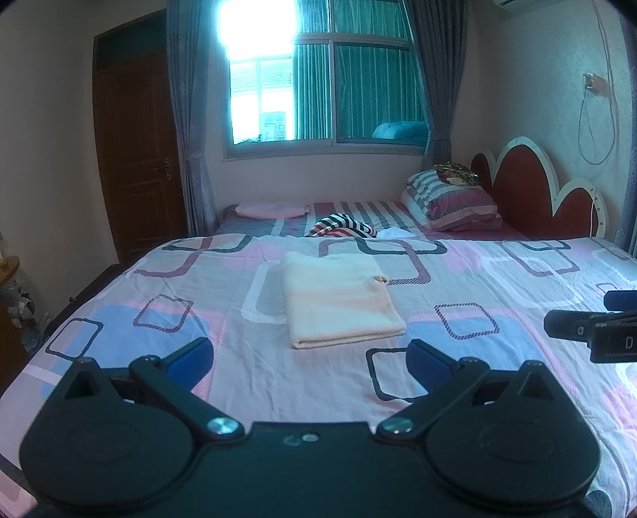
Assess if pixel column 97, row 300 is at a larger distance from the camera than pixel column 84, row 114. Reply YES or NO.
Answer:
NO
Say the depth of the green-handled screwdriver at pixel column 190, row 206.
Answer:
No green-handled screwdriver visible
Which is nearer to us in this shot, the pink pillow at pixel column 273, row 210 or pixel column 264, row 417?
Answer:
Pixel column 264, row 417
Estimate depth: the patterned bedsheet at pixel column 498, row 279.
Answer:
61.4 centimetres
Give a pixel on a cream garment, and its distance along the optical axis in centimetres.
Answer:
column 339, row 303, 50.3 centimetres
What depth does the camera see pixel column 448, row 65 at?
Answer:
173.7 centimetres
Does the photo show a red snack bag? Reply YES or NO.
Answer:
NO
